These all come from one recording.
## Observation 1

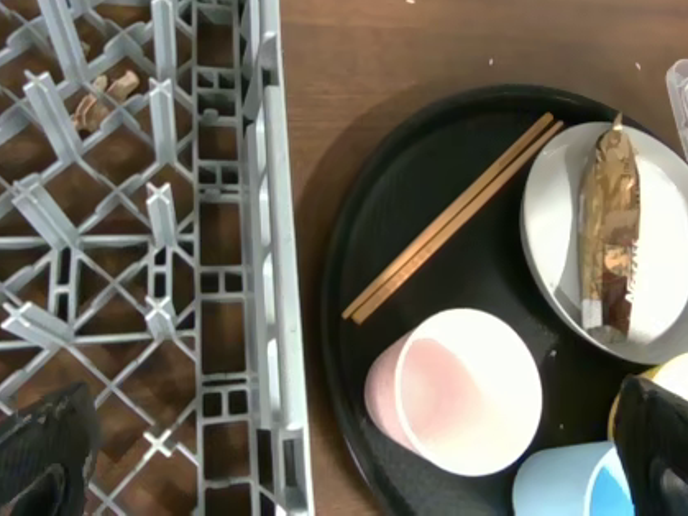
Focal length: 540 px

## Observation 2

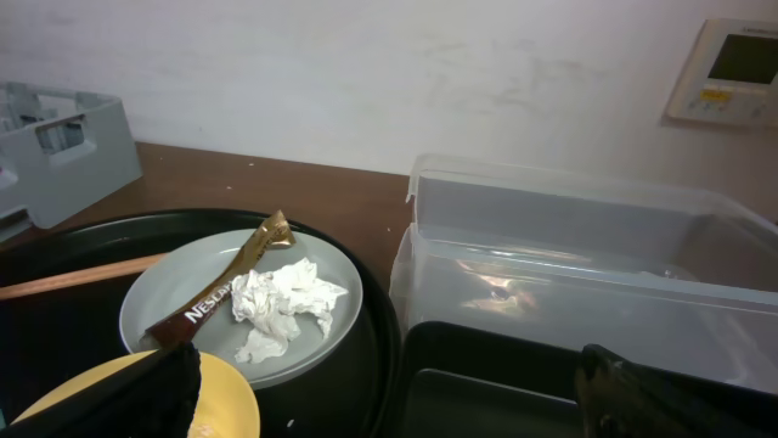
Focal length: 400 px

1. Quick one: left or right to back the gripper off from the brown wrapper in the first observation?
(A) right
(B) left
B
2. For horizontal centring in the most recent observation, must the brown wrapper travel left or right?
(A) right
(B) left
A
